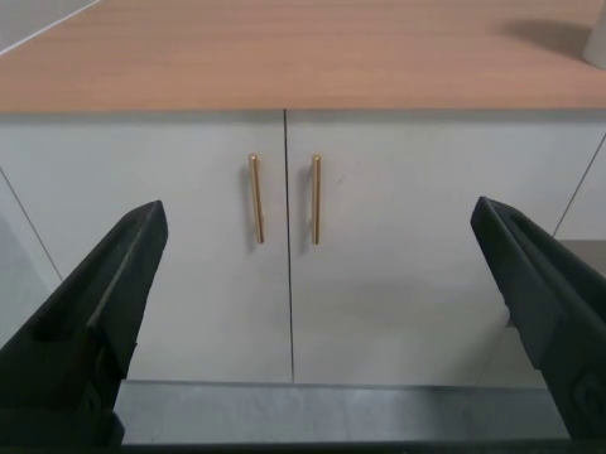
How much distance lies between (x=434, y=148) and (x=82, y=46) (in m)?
0.567

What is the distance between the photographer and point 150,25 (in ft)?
2.502

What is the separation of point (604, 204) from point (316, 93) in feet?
1.499

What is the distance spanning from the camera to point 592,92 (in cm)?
50.0

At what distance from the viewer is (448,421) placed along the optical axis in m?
1.002

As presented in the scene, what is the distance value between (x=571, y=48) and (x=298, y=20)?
18.12 inches

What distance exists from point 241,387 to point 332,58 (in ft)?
2.693

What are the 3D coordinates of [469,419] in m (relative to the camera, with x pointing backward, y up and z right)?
(-1.006, -0.467, 0.402)

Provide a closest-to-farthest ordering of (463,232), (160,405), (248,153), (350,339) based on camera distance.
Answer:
(248,153) → (463,232) → (350,339) → (160,405)

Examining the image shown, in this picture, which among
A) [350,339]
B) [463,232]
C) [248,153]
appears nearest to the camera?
[248,153]

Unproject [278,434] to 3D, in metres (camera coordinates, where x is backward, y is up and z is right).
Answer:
(-0.973, -0.492, -0.059)

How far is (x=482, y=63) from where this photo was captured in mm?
585

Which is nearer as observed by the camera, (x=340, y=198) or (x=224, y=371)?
(x=340, y=198)

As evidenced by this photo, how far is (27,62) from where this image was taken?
0.595 m

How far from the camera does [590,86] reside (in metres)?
0.514

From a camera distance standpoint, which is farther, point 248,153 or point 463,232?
point 463,232

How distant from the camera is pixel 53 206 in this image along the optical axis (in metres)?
0.606

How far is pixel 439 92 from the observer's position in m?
0.495

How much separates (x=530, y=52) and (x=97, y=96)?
23.97 inches

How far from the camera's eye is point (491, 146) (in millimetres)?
545

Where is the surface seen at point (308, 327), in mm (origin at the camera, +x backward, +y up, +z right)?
(-813, -197, 11)

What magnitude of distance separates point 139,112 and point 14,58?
10.88 inches

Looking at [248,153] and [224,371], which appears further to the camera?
[224,371]
